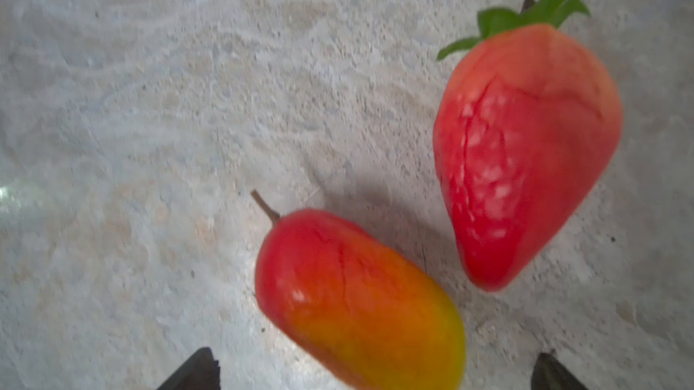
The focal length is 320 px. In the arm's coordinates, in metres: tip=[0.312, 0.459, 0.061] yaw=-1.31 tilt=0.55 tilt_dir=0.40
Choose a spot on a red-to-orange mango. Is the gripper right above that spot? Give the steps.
Red-to-orange mango: at (359, 311)
Going straight down, the gripper lands at: (388, 349)
Error right in the picture: about -0.010 m
Error up in the picture: about 0.011 m
Picture right, in the arm's axes = (cos(yaw), sin(yaw)) = (cos(-1.31), sin(-1.31)) = (0.258, -0.966)
Picture up, in the arm's axes = (-sin(yaw), cos(yaw)) = (0.966, 0.258)
Move = error right * picture right + error up * picture up = -0.010 * (0.258, -0.966) + 0.011 * (0.966, 0.258) = (0.008, 0.012) m
Target = tip + move = (0.312, 0.459) + (0.008, 0.012) = (0.320, 0.471) m
Length of the move = sqrt(0.008^2 + 0.012^2) = 0.014 m
Lined up (within 0.02 m)? 0.014 < 0.02, so yes
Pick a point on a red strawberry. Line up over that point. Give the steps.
Red strawberry: at (524, 149)
Going straight down, the gripper lands at: (388, 349)
Error right in the picture: about 0.037 m
Error up in the picture: about 0.057 m
Picture right, in the arm's axes = (cos(yaw), sin(yaw)) = (cos(-1.31), sin(-1.31)) = (0.258, -0.966)
Picture up, in the arm's axes = (-sin(yaw), cos(yaw)) = (0.966, 0.258)
Move = error right * picture right + error up * picture up = 0.037 * (0.258, -0.966) + 0.057 * (0.966, 0.258) = (0.065, -0.021) m
Target = tip + move = (0.312, 0.459) + (0.065, -0.021) = (0.377, 0.438) m
Length of the move = sqrt(0.065^2 + (-0.021)^2) = 0.068 m
Lined up before moving (within 0.02 m)? 0.068 >= 0.02, so no
